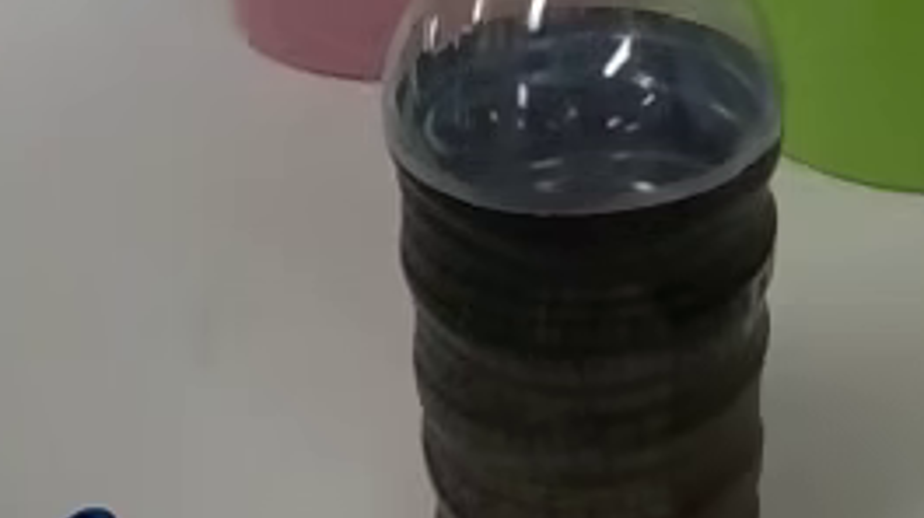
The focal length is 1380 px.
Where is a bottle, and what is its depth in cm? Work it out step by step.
Pixel: (582, 229)
Edges: (402, 217), (774, 174)
Apparent size = √((774 - 402)² + (217 - 174)²) = 374 px
True size ≈ 6.3 cm
Depth = focal length × true size / apparent size = 1380 × 6.3 / 374 = 23.2 cm
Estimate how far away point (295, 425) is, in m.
0.344
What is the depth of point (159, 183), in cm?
43.4
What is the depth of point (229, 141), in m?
0.455
